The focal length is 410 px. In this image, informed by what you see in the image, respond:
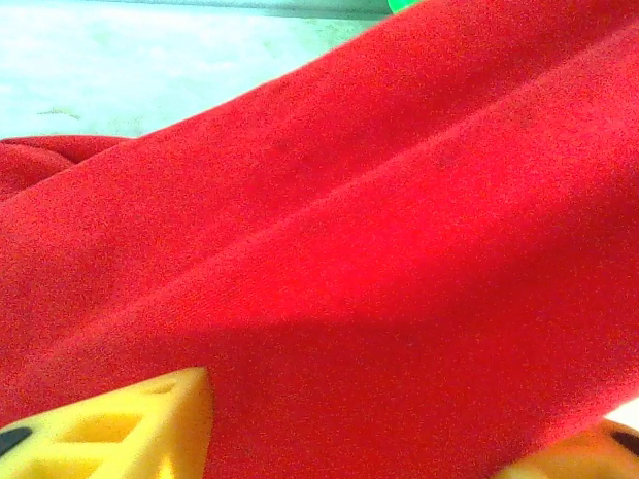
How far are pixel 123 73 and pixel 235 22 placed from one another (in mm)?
139

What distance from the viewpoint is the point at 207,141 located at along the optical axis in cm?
14.4

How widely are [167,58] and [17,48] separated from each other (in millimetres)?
109

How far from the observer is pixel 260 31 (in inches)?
16.33

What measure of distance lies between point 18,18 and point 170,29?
0.116 meters

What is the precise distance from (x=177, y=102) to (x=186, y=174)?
22.1 cm

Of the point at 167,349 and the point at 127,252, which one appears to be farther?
the point at 127,252

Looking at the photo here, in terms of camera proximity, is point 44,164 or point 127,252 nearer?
point 127,252

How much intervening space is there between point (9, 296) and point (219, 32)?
33.9 cm

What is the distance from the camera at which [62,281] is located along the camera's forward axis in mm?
136

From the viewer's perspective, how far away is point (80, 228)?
0.472 feet

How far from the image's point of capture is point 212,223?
13.2cm

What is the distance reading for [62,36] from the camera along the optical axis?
0.324 m

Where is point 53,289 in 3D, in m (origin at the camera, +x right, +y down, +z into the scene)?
(-0.090, 0.017, 0.135)

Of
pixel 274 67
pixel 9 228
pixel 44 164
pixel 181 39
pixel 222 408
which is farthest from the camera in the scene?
pixel 274 67

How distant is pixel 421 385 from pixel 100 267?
4.37 inches

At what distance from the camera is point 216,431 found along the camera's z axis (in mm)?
96

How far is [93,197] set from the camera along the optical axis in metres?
0.149

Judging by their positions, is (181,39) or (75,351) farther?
(181,39)

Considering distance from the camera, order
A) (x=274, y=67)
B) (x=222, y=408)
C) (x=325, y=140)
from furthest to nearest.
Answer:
(x=274, y=67)
(x=325, y=140)
(x=222, y=408)

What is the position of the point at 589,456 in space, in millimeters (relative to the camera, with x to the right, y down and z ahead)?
(40, 32, 59)

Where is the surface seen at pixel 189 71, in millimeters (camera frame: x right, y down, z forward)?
(-114, -147, 354)

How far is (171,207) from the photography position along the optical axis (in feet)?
0.457
